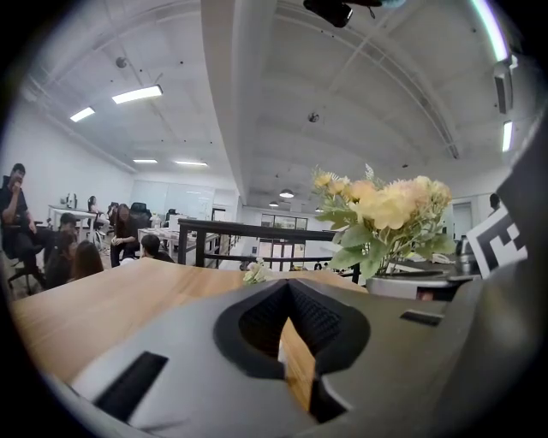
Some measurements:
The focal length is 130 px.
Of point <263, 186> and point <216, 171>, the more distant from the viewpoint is point <263, 186>.
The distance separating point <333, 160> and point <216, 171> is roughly four hundred forty-eight centimetres.
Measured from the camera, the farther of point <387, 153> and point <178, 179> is point <178, 179>.
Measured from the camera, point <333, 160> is four hundred twenty-eight centimetres away.
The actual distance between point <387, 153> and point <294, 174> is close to three hundred seventy centimetres.
